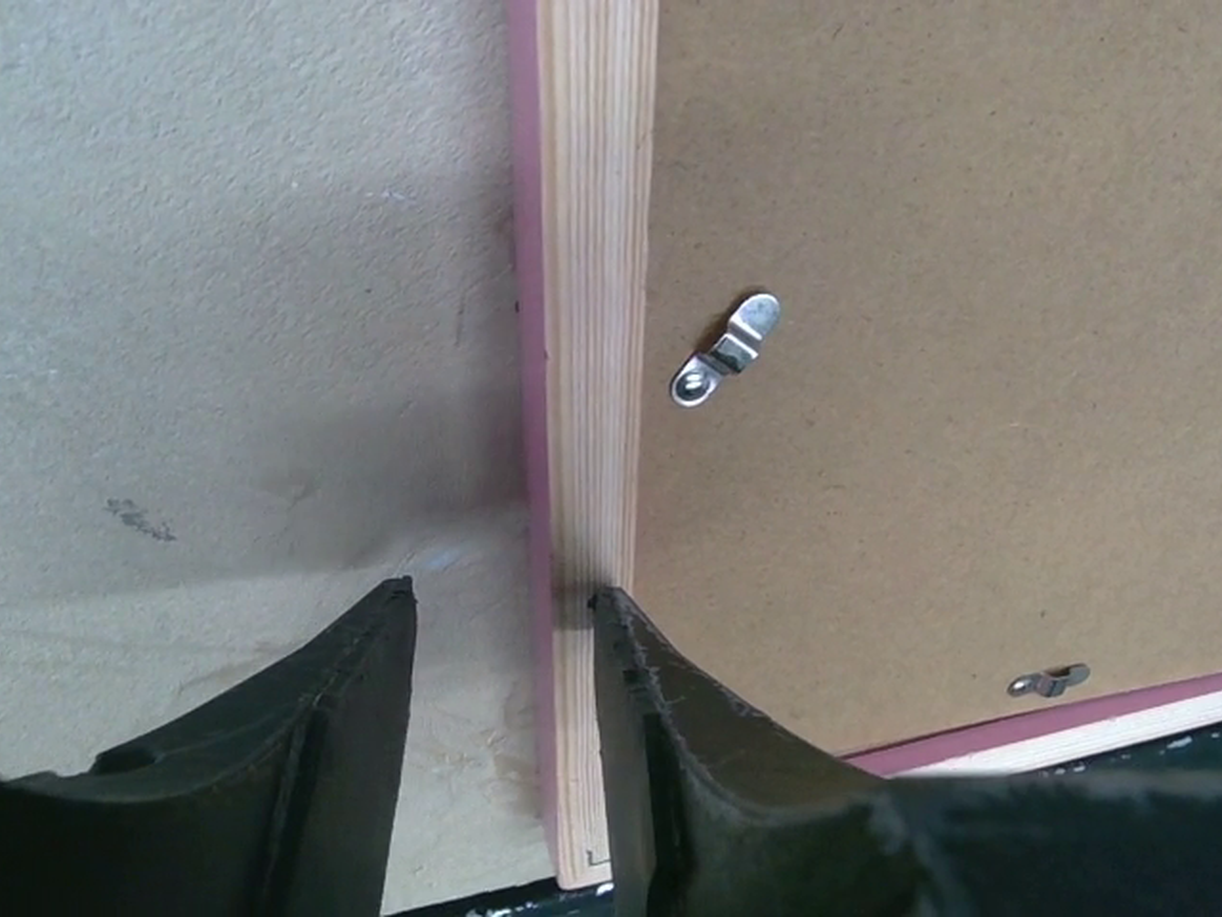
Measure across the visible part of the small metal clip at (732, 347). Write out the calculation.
Real span ≈ 2.4 cm
Edge pixels: (680, 404), (776, 301)
Apparent span = √((776 - 680)² + (404 - 301)²) = 141 px
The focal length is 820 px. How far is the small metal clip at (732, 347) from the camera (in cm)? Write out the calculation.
Distance from the camera = focal length × real span / apparent span = 820 × 2.4 / 141 = 14.0 cm
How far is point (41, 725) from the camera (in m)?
0.159
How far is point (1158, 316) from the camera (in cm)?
16.2
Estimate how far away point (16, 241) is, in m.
0.113
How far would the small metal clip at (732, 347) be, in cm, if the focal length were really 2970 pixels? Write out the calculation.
Distance from the camera = focal length × real span / apparent span = 2970 × 2.4 / 141 = 50.6 cm
